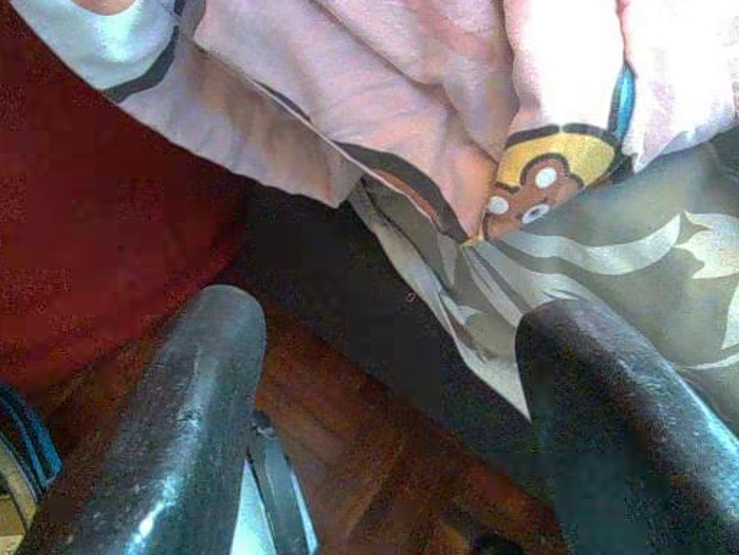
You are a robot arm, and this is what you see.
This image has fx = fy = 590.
In camera coordinates, point (557, 121) has a depth of 8.9 inches.
Seen from the camera, point (332, 36) lies at a depth of 9.5 inches.
The distance between the lens and point (496, 151) is 9.6 inches.
The camera is separated from point (629, 367) by 3.0 inches.
The image puts point (72, 240) at a depth of 15.1 inches.
The straight-line distance between point (413, 66) and point (72, 240) is 10.6 inches.
